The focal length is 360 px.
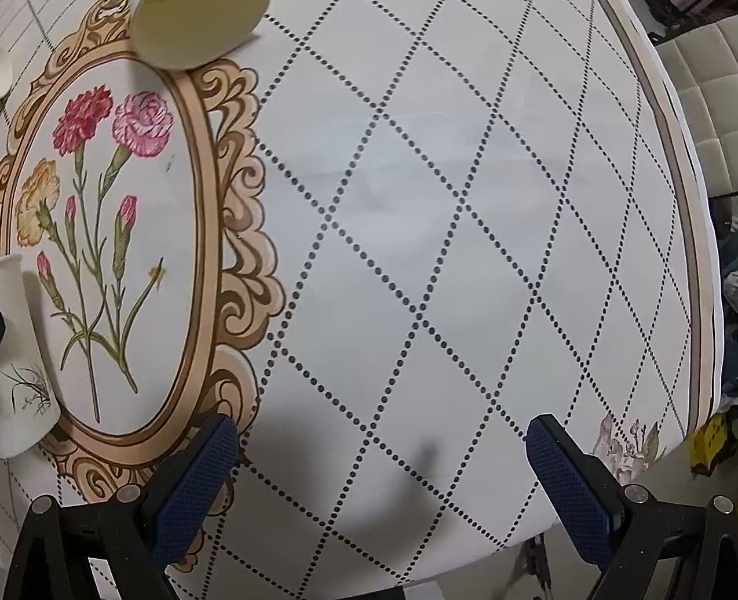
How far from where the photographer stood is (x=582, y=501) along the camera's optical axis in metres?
0.065

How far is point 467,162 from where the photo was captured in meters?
0.170

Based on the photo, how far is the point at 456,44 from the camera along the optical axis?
0.169 meters

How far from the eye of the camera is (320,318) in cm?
16.1

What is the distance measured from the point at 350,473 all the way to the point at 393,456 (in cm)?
2.3

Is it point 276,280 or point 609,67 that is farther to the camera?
point 609,67

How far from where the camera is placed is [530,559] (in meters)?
0.965

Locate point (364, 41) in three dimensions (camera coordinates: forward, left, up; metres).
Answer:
(0.161, 0.004, 0.145)

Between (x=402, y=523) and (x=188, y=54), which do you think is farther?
(x=402, y=523)

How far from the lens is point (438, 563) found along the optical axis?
0.565 feet

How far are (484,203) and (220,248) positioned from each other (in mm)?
131

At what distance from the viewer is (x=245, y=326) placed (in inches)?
6.15

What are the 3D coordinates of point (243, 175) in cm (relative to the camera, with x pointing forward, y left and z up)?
(15.5, 5.9, 5.9)

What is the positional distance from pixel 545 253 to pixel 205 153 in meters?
0.184

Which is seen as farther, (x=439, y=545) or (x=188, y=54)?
(x=439, y=545)

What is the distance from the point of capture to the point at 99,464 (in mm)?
144

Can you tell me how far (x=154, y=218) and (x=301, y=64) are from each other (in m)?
0.109

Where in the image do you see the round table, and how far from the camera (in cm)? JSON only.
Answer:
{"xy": [442, 211], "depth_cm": 16.9}
